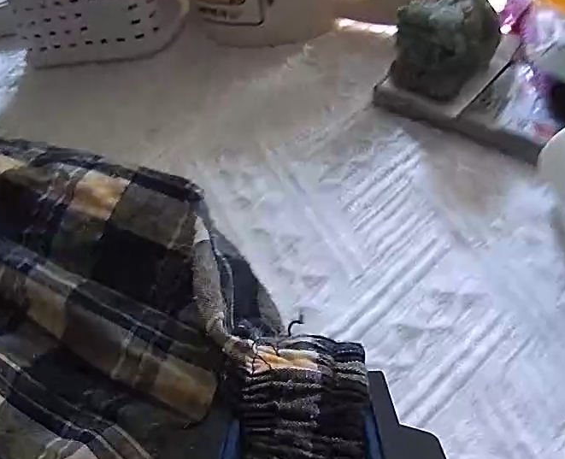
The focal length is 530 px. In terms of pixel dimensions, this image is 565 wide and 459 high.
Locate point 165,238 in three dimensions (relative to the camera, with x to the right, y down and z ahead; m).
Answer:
(-0.032, 0.002, 0.140)

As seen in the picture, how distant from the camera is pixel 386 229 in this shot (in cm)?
17.4

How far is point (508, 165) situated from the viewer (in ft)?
0.615

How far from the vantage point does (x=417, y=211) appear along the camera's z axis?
6.98 inches

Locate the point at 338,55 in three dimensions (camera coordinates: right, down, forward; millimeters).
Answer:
(28, -87, 252)

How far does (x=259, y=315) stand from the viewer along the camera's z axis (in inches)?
5.21

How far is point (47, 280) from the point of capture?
14.1cm

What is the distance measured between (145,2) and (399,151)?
0.517 ft

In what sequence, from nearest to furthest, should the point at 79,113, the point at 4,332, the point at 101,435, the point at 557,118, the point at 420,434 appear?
the point at 420,434 → the point at 101,435 → the point at 4,332 → the point at 557,118 → the point at 79,113

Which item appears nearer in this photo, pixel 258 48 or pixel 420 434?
pixel 420 434

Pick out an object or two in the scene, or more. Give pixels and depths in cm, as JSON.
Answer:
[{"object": "elastic waistband", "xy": [299, 437], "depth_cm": 10.3}]

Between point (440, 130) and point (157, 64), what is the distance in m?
0.152

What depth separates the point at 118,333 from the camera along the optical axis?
0.134 metres

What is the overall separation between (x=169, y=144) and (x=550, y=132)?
155mm

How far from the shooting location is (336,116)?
21.8 cm

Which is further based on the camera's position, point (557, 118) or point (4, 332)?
point (557, 118)

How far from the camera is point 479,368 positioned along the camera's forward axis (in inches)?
5.37

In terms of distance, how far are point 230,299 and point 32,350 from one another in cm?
6.7
